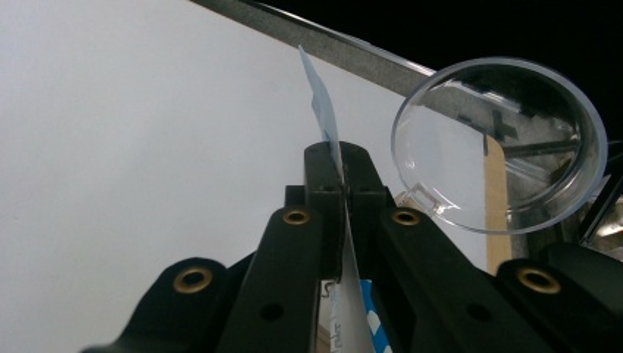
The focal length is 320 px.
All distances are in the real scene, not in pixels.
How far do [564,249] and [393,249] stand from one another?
41.2 centimetres

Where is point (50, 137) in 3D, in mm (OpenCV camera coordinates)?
(-192, -28, 234)

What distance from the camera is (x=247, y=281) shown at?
0.058 metres

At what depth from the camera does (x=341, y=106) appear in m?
0.335

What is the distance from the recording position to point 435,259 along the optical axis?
0.064 m

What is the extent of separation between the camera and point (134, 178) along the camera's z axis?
236mm

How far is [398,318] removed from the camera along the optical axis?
6.9cm

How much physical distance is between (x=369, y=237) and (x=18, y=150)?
10.33 inches

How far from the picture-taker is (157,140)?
10.11 inches

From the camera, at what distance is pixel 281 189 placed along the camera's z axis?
0.267 metres

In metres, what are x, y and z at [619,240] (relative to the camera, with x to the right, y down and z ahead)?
(1.403, 0.293, 1.434)

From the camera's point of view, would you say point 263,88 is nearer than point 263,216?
No

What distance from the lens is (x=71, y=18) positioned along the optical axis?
29.4 cm

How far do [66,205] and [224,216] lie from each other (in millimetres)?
104

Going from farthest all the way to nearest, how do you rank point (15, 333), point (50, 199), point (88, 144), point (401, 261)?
point (88, 144)
point (50, 199)
point (15, 333)
point (401, 261)

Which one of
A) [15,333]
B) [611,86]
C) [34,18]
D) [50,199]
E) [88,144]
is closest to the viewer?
[15,333]

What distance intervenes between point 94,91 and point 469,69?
28.0 cm

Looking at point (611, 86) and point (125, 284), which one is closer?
point (125, 284)

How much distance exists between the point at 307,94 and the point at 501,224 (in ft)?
0.758

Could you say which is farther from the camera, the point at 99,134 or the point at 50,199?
the point at 99,134

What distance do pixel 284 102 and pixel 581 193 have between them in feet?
0.809

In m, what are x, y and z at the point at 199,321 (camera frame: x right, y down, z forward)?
(-0.018, 0.024, 0.051)

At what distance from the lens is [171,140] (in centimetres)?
26.0
